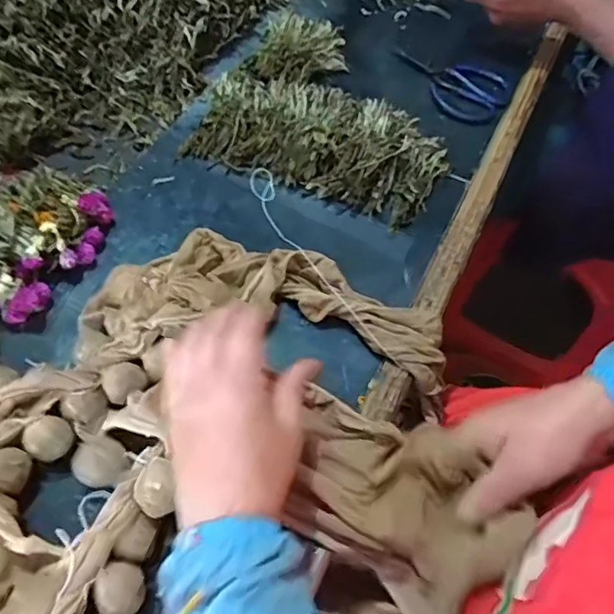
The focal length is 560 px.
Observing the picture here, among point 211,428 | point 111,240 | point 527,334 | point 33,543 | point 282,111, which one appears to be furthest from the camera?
point 527,334

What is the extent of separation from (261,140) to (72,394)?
307 mm

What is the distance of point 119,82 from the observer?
60.4 cm

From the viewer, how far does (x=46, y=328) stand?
463 millimetres

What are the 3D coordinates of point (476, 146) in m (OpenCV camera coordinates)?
(0.181, -0.173, 0.593)

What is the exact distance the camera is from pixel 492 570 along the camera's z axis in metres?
0.386

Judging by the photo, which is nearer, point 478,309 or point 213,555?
point 213,555

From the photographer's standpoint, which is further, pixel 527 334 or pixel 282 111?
pixel 527 334

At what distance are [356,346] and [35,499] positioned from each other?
0.265 m

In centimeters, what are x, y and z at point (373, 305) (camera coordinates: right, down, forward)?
(5.5, -0.2, 47.0)

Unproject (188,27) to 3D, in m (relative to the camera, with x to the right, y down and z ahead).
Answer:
(-0.134, -0.315, 0.601)

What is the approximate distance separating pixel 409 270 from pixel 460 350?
0.607 meters

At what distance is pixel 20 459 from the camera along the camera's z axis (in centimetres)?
37.8

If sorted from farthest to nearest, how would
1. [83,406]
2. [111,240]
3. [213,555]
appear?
1. [111,240]
2. [83,406]
3. [213,555]

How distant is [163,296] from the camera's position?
0.441 metres

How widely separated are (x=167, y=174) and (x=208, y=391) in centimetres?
30.4

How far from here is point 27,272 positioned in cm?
45.2

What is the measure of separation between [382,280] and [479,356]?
1.983ft

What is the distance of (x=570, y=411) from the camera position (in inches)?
14.96

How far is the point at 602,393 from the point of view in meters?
0.375

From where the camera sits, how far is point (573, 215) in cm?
76.9

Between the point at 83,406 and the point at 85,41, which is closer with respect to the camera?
the point at 83,406

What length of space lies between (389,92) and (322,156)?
0.519 ft
